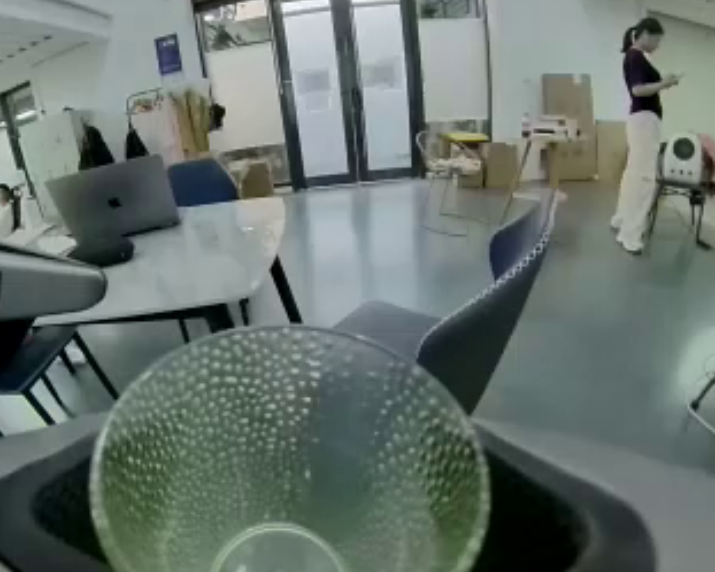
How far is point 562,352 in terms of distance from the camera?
1.473m

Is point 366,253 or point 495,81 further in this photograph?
point 495,81

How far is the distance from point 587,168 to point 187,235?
187.73 inches

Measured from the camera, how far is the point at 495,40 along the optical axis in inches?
139.62

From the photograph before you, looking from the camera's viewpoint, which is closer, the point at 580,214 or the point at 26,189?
the point at 580,214

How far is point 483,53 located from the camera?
12.431ft

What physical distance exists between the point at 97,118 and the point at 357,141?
11.550ft

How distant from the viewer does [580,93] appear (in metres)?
3.532

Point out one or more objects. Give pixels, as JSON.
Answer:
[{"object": "green dimpled glass cup", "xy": [288, 513]}]

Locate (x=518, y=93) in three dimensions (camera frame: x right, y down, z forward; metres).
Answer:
(2.034, -2.280, 3.766)

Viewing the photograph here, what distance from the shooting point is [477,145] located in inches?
159.06

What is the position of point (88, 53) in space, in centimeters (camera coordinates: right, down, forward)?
(-338.6, -299.6, 304.6)

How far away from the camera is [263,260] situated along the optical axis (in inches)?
25.29

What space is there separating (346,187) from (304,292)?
102.50 inches

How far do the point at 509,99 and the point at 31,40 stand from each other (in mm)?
5605

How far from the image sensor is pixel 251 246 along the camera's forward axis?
708 mm

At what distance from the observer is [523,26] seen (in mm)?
3381

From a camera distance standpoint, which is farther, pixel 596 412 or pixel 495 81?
pixel 495 81
